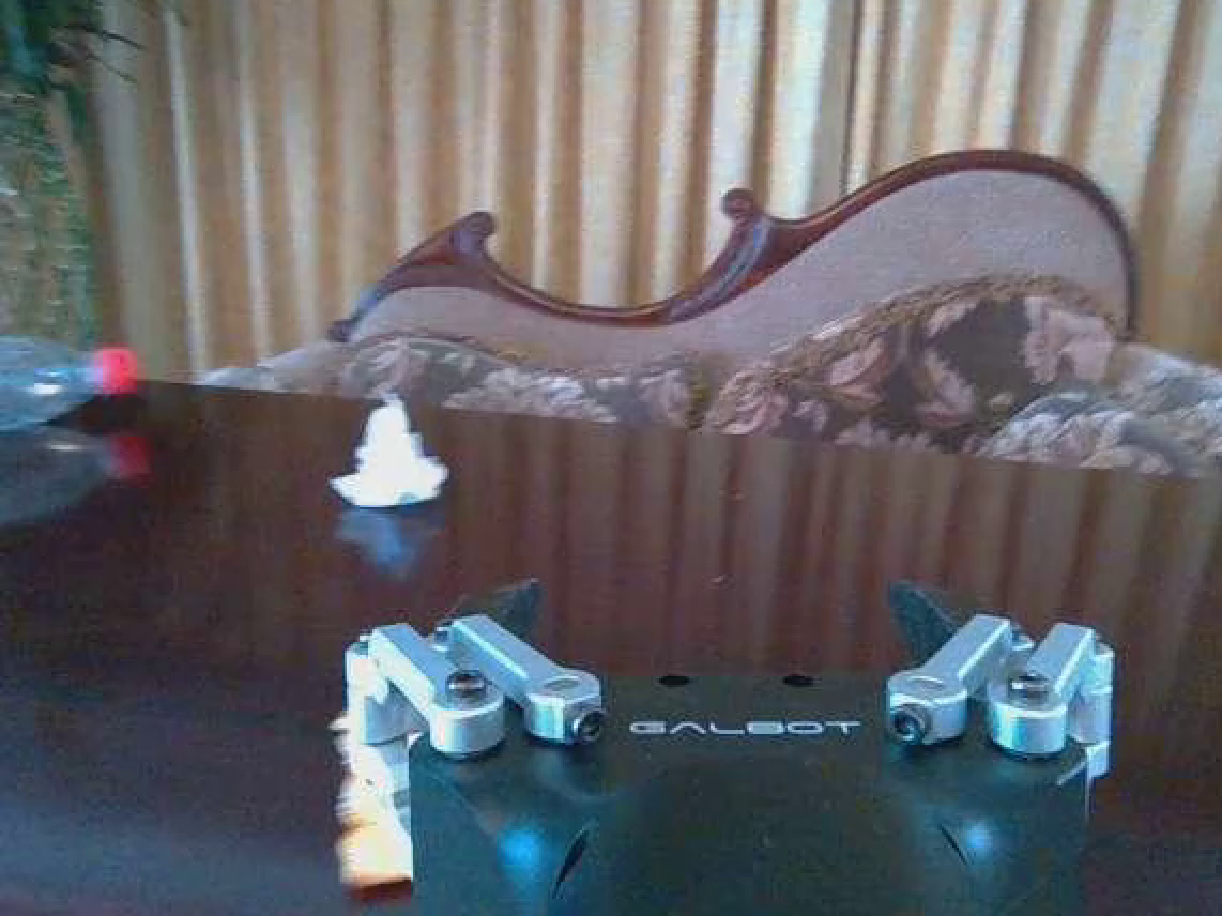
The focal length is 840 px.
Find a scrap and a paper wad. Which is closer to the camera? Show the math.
Scrap: pixel (371, 840), depth: about 23.9 cm
Paper wad: pixel (392, 461), depth: about 44.8 cm
Compare the depths: 23.9 < 44.8
Answer: scrap
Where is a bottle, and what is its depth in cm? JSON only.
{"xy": [54, 377], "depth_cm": 54.6}
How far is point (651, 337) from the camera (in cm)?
176.4
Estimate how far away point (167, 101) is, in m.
2.334
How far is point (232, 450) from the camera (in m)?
0.526
